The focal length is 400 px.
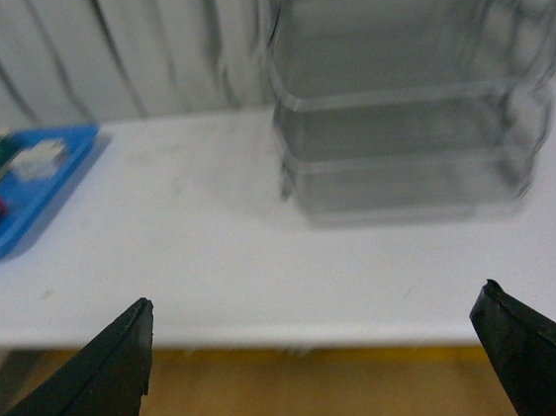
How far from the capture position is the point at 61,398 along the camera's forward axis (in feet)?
0.216

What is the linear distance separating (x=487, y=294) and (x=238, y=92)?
0.622 meters

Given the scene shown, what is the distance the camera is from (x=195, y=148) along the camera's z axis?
2.299ft

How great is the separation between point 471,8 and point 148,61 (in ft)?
1.648

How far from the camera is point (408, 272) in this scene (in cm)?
43.5

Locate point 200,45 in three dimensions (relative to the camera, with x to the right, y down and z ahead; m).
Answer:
(-0.124, -0.258, 0.623)

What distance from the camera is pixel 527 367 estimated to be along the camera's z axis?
83 millimetres

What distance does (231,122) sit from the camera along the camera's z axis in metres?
0.766

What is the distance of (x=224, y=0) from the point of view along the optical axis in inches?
22.65

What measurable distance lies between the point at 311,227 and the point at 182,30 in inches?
14.67

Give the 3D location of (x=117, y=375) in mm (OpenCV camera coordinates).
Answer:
(-33, 34, 79)

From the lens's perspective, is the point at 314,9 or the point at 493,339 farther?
the point at 314,9

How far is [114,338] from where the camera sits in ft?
0.265

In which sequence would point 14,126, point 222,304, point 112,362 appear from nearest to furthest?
point 112,362 → point 222,304 → point 14,126

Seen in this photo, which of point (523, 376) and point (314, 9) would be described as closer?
point (523, 376)

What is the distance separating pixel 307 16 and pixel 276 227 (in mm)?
338

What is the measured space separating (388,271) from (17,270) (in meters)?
0.456

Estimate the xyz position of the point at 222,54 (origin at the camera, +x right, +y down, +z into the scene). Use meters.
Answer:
(-0.090, -0.245, 0.628)

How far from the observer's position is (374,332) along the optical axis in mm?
385

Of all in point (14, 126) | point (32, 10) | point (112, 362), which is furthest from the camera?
point (14, 126)

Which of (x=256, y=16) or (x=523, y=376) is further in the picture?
(x=256, y=16)

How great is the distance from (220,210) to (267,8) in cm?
31.0

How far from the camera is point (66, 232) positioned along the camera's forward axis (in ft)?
1.767
